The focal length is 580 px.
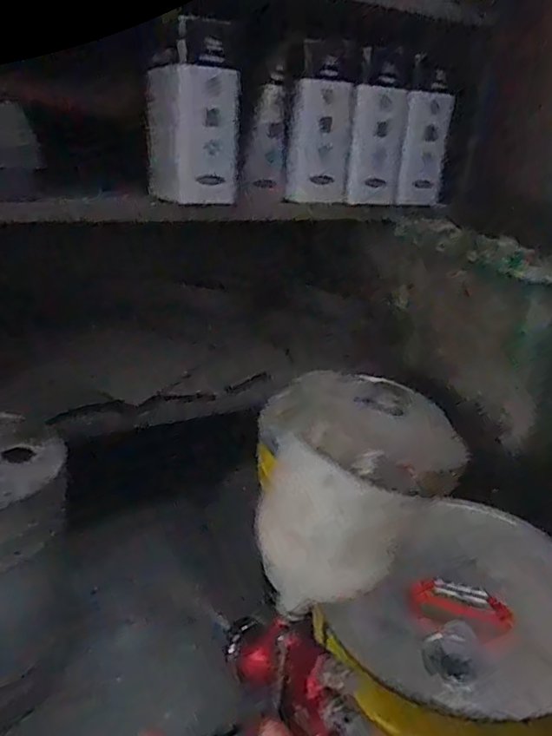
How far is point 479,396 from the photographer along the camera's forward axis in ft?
2.973

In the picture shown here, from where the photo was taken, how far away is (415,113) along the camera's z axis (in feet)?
3.326

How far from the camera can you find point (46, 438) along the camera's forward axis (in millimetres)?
877

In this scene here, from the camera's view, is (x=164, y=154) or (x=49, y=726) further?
(x=164, y=154)

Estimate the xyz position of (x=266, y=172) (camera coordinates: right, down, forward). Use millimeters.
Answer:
(-16, -347, 1036)

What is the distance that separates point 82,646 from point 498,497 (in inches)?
26.00

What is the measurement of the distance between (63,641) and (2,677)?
0.292 feet

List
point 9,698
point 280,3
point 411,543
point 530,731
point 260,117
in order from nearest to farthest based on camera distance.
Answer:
point 530,731
point 411,543
point 9,698
point 280,3
point 260,117

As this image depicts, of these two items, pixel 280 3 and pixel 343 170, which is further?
pixel 343 170

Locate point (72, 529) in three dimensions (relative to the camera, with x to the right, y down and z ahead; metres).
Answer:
(-0.308, 0.244, 0.885)

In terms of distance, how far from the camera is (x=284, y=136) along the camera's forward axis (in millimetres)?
1008

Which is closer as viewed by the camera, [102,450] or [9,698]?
[9,698]

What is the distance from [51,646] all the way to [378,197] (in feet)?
2.992

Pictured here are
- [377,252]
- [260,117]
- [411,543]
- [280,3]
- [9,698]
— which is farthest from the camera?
[377,252]

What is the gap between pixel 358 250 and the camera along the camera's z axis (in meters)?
1.140

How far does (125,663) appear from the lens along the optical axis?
0.859m

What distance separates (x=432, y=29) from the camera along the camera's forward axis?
3.408 ft

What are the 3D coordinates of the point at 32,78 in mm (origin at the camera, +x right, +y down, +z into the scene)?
(-341, -405, 819)

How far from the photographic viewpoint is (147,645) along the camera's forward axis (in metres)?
0.881

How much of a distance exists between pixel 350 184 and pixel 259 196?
167 mm

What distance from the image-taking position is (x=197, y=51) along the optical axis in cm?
85.7

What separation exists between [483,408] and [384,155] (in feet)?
1.585

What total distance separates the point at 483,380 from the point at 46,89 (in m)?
0.772
